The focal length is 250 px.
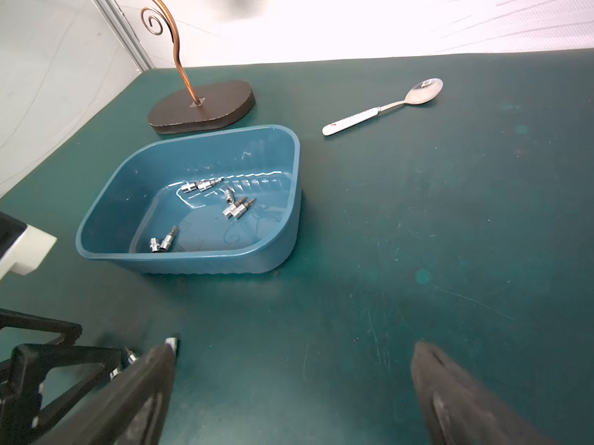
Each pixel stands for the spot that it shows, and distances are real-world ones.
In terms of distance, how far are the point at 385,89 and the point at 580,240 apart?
1.021 ft

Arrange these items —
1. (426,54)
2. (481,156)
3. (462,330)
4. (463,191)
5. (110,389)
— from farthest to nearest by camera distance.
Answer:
(426,54) → (481,156) → (463,191) → (462,330) → (110,389)

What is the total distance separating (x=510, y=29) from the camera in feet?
1.299

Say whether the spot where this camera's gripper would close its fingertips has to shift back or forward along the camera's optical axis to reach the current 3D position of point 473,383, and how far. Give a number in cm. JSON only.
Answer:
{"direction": "back", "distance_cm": 1.9}

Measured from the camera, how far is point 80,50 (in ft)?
1.861

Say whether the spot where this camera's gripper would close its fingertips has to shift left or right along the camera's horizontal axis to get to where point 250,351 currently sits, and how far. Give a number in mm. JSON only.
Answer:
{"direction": "left", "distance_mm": 44}

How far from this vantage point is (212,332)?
0.810 ft

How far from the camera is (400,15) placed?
16.86 inches

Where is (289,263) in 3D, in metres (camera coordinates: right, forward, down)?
(-0.009, 0.274, 0.042)

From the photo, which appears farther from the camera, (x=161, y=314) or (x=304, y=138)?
(x=304, y=138)

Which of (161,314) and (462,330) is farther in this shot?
(161,314)

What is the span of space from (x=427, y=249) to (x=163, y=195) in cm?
35.7

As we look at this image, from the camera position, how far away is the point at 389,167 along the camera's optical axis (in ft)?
1.070

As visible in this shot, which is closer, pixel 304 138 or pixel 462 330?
pixel 462 330

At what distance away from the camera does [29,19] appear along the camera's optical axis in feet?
1.585

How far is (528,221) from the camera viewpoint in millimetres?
255

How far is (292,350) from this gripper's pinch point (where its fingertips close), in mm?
143

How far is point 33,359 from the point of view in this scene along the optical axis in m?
0.165

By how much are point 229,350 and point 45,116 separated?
677mm

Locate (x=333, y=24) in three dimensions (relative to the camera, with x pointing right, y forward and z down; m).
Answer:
(0.067, 0.469, -0.348)

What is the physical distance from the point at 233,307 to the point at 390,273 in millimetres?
161

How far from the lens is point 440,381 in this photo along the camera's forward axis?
0.081 metres

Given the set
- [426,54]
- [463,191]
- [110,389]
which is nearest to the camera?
[110,389]

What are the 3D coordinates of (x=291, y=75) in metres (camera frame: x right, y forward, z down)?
(-0.012, 0.520, -0.289)

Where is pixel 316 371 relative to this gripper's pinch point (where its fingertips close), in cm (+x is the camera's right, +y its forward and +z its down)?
(1.6, 11.9, 6.7)

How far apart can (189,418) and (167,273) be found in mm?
136

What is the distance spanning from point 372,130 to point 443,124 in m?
0.094
